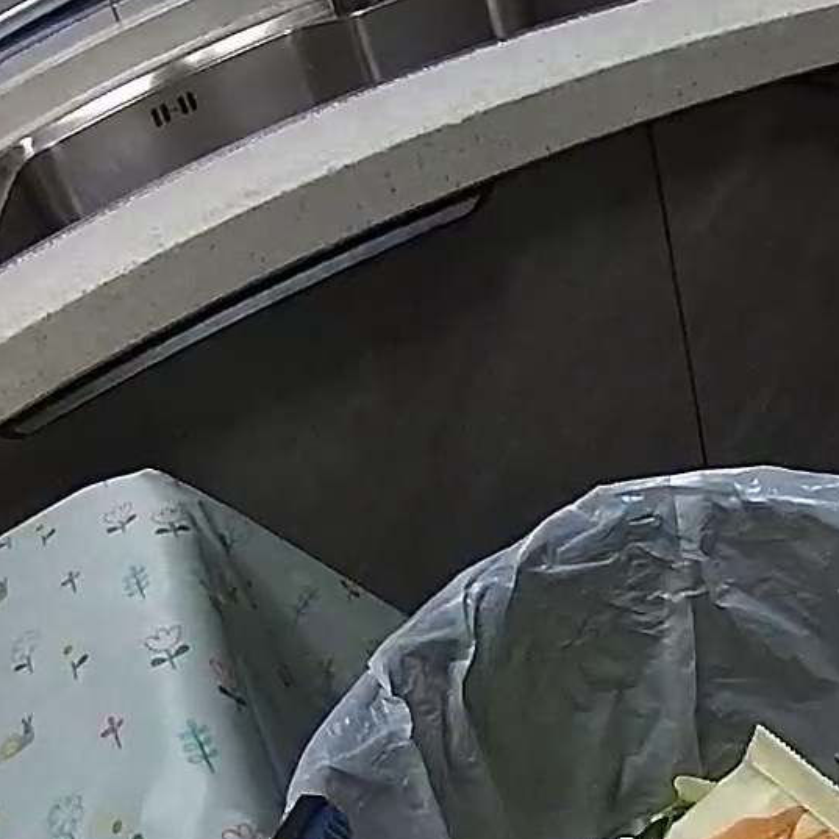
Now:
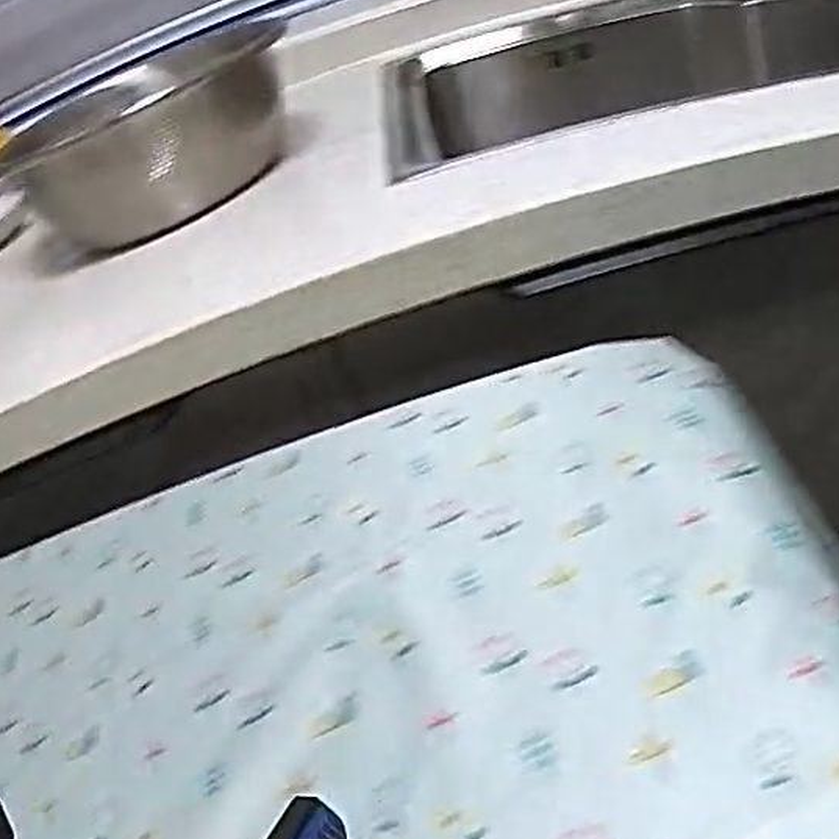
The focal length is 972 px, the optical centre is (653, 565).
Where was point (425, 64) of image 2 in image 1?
[27, 149]
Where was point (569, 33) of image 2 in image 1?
[166, 87]
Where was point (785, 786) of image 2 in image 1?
out of view
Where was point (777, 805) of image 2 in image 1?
out of view
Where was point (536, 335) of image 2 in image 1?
[59, 470]
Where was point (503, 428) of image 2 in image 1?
out of view
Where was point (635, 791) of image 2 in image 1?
out of view
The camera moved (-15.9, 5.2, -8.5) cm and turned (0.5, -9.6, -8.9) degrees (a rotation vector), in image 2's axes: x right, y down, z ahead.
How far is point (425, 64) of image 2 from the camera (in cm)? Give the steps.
Match in image 1: (27, 149)
Lens distortion: too large to triangulate
Estimated depth ≈ 87.5 cm
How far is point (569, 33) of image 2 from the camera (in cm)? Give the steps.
Match in image 1: (166, 87)
Lens distortion: too large to triangulate
Estimated depth ≈ 89.9 cm
